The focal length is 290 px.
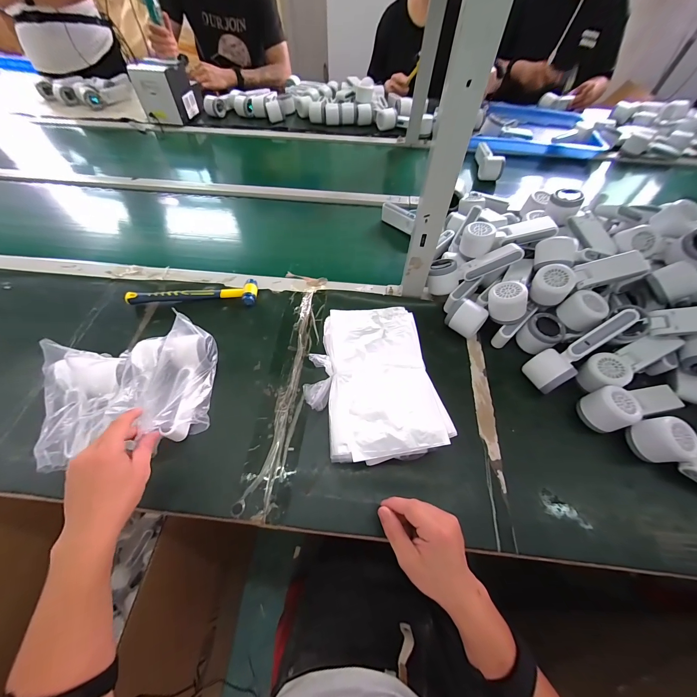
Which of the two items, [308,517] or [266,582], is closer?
[308,517]

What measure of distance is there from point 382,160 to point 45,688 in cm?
185.8

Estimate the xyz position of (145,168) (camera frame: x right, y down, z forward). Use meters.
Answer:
(-1.077, -0.954, 1.553)

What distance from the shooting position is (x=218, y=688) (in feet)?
2.486

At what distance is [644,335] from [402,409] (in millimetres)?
408

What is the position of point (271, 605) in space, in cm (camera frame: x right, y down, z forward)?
(-23.9, 79.3, 90.3)

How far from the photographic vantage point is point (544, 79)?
108.3 cm

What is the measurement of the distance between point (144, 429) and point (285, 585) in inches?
33.80

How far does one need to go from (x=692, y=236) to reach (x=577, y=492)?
0.444 m

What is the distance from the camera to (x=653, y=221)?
536 millimetres

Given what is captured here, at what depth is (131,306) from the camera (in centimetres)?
57.4

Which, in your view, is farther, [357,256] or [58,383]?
[357,256]

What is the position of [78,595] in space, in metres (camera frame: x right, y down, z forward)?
(-0.251, 0.230, 0.273)

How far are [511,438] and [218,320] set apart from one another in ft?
1.770

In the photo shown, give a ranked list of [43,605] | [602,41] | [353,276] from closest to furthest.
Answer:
[43,605] → [353,276] → [602,41]

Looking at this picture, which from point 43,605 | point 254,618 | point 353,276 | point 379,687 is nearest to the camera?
point 43,605

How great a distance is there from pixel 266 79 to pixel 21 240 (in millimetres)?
1581

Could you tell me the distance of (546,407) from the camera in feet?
1.521

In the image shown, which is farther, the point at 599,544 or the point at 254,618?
the point at 254,618

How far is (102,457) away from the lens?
0.312 m

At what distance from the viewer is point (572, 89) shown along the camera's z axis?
3.667 feet

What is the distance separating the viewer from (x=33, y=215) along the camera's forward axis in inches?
61.83

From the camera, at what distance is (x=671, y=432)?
1.303 feet
